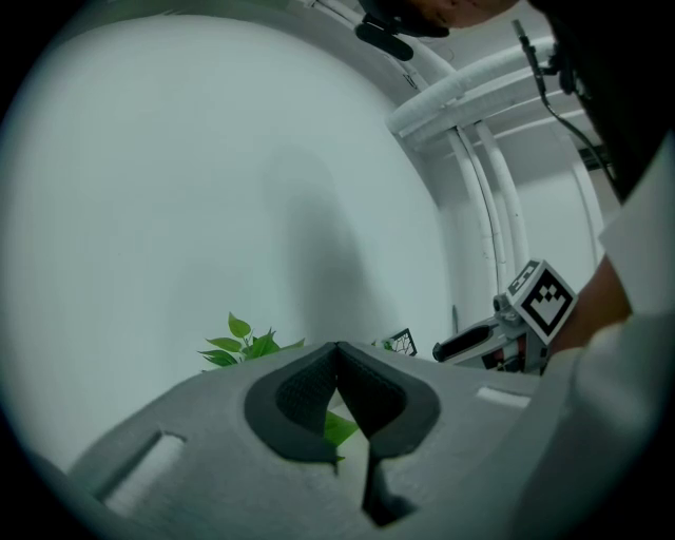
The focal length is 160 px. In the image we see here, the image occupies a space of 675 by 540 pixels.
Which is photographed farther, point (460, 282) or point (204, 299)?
point (460, 282)

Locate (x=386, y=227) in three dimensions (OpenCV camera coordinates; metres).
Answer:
(0.198, -0.157, 0.601)

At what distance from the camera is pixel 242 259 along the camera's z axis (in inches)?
11.61

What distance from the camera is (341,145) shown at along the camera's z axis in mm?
507

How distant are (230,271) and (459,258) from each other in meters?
1.332

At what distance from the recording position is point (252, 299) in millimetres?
299

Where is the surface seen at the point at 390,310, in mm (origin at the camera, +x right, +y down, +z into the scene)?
(202, 161, 560)

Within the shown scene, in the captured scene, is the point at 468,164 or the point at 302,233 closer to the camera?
the point at 302,233

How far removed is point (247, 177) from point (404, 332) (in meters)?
0.729

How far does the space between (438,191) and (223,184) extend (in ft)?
4.490

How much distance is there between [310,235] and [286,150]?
10.16 inches

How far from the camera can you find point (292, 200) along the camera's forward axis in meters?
0.375

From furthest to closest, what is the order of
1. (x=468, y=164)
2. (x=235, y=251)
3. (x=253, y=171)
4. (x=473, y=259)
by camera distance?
(x=473, y=259), (x=468, y=164), (x=253, y=171), (x=235, y=251)

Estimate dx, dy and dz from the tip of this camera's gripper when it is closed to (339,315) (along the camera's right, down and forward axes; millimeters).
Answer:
(0, 80, 312)

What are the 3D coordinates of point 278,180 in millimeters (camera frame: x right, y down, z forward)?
(-143, -216, 357)

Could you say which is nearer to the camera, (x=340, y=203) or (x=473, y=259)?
(x=340, y=203)

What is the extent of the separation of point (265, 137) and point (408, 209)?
2.278 feet

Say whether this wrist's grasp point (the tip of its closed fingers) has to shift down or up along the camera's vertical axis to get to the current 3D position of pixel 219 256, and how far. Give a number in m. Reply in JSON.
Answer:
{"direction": "up", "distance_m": 0.073}

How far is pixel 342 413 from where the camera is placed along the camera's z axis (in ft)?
1.062

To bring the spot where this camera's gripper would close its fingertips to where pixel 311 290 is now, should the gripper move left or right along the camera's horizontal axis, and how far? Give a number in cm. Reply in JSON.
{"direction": "left", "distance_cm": 6.8}

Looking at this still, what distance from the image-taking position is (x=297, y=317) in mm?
353

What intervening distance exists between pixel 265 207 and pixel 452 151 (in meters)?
1.408

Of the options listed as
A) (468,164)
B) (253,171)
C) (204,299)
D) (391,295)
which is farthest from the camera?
(468,164)

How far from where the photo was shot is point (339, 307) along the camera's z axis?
0.425m

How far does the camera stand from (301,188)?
1.289ft

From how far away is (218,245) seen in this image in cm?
27.0

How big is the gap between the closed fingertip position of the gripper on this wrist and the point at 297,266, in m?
0.281
